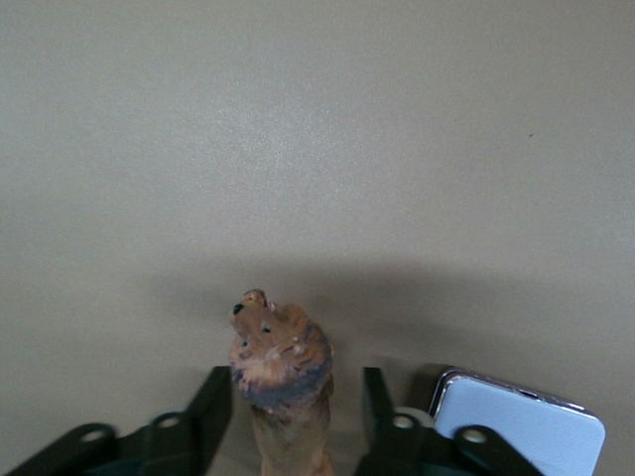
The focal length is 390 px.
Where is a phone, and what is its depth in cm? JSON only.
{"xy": [557, 433], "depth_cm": 17.7}
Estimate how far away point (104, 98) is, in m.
0.182
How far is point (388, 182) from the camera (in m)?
0.182
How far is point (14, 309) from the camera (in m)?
0.189
